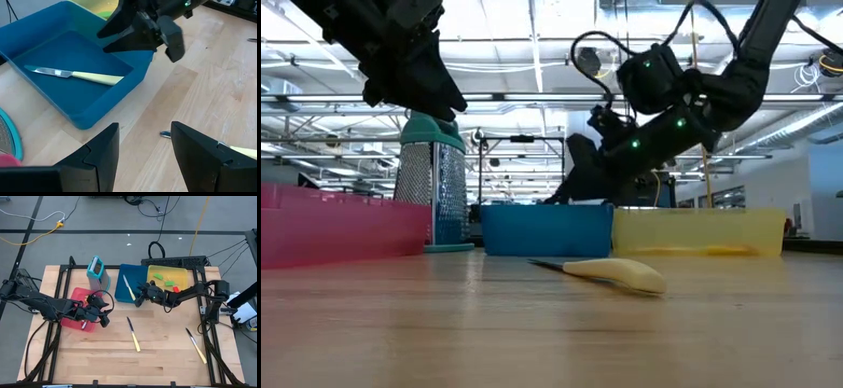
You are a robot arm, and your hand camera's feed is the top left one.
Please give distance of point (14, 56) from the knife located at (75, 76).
5.7 in.
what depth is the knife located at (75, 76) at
13.3 in.
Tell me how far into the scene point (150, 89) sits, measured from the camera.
13.0 in.
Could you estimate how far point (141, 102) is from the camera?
12.3 in.
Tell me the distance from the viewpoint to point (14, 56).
14.2 in.
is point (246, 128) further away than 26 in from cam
No.
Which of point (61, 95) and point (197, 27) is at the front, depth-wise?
Point (61, 95).
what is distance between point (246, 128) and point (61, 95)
12.9 in.
